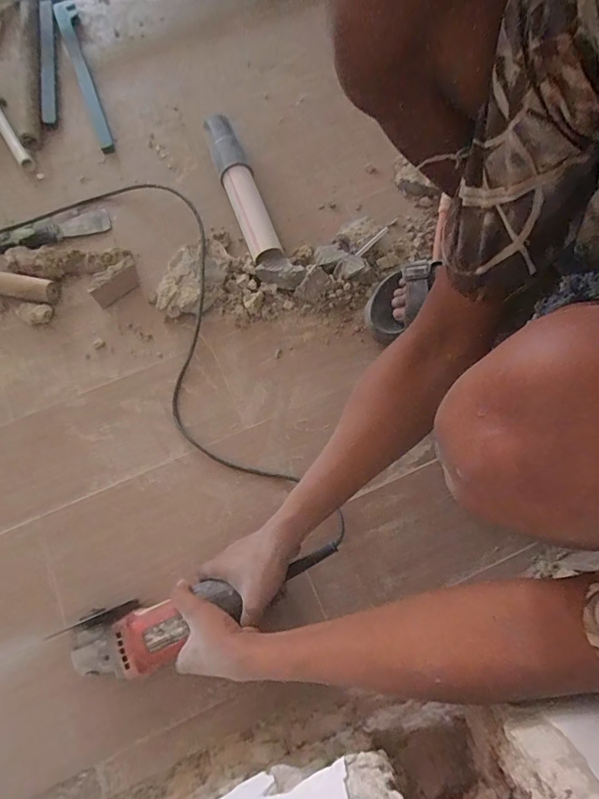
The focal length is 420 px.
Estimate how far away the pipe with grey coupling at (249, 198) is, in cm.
69.1
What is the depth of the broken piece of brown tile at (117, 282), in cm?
64.8
